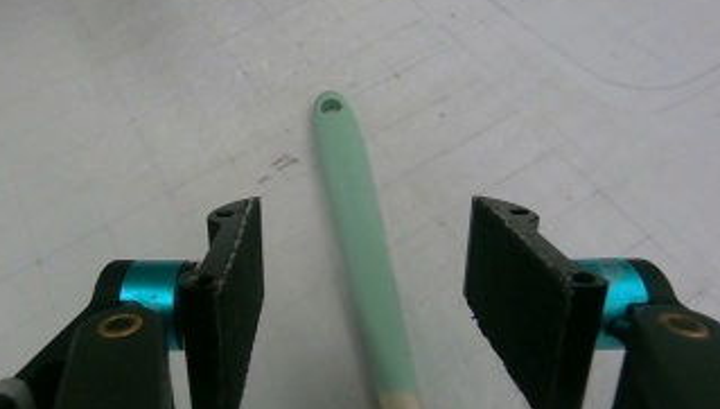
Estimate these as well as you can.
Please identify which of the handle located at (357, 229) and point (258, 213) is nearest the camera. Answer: point (258, 213)
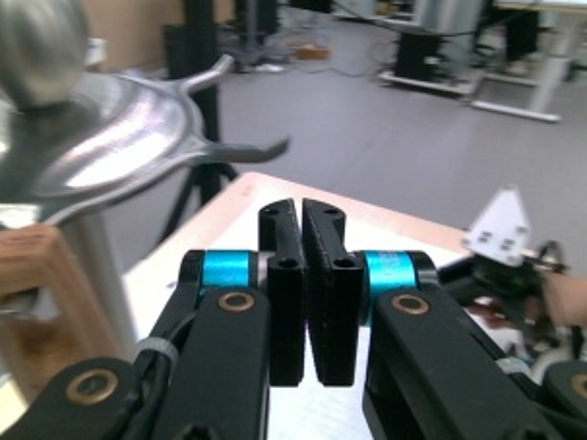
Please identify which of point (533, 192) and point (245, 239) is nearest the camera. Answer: point (245, 239)
